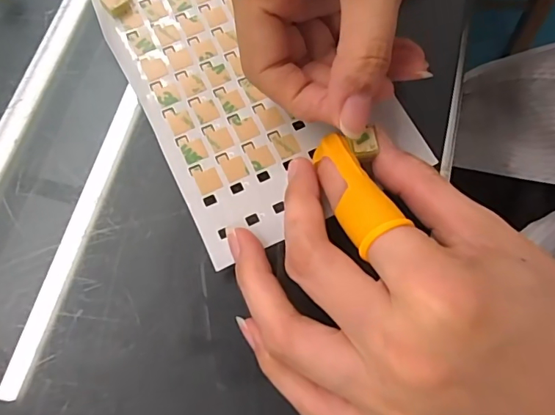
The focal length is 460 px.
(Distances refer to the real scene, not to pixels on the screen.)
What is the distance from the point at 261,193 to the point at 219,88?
0.170ft

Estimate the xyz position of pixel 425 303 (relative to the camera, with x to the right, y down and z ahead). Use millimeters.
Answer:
(40, 26, 130)

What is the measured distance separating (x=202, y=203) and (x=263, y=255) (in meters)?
0.036

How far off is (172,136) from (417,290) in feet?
0.378

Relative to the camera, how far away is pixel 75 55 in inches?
37.69

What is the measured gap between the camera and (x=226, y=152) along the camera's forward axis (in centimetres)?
19.2

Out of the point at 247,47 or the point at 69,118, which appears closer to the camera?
the point at 247,47

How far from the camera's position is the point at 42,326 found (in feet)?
2.593

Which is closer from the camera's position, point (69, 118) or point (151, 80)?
point (151, 80)

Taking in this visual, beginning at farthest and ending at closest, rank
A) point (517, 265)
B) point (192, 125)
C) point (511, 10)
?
point (511, 10) → point (192, 125) → point (517, 265)

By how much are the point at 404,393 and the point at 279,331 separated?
0.040 metres

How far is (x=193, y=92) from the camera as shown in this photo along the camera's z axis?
0.199 metres

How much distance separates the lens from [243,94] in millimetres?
200

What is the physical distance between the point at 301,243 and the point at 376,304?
3.0cm

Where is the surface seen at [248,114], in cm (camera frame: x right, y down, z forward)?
(-1.3, -4.1, 19.8)

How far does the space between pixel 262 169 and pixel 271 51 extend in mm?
48

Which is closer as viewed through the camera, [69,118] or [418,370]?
[418,370]

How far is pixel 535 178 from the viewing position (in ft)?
1.165

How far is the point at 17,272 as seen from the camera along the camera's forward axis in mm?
943

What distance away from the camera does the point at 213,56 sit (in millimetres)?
205

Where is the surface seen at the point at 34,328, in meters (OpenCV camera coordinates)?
(-0.412, 0.205, 0.783)

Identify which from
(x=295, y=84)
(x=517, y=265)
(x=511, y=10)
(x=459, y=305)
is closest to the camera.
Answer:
(x=459, y=305)

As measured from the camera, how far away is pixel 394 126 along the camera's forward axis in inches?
7.85
